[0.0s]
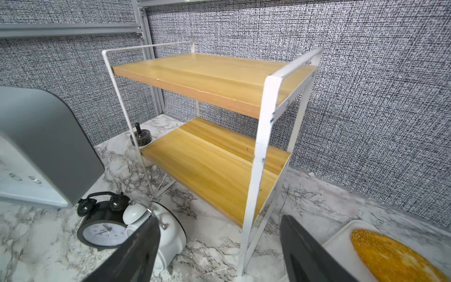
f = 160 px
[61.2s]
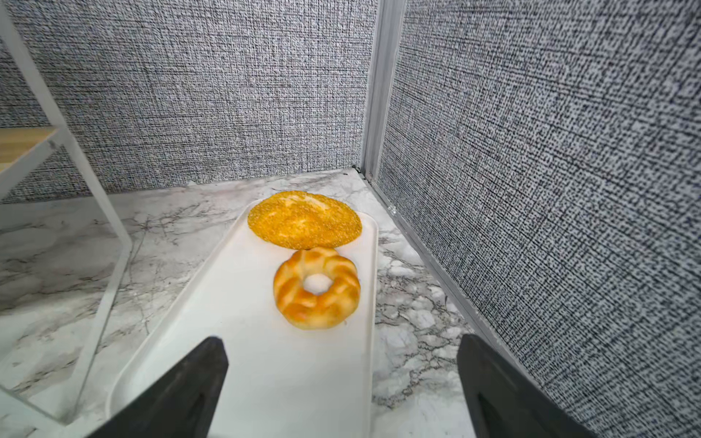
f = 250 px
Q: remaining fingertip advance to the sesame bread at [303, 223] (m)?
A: 0.230 m
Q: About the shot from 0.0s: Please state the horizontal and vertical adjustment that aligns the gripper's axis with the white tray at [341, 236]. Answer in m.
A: Right: 0.282 m / down: 0.270 m
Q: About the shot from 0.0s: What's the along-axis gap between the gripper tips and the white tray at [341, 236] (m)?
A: 0.171 m
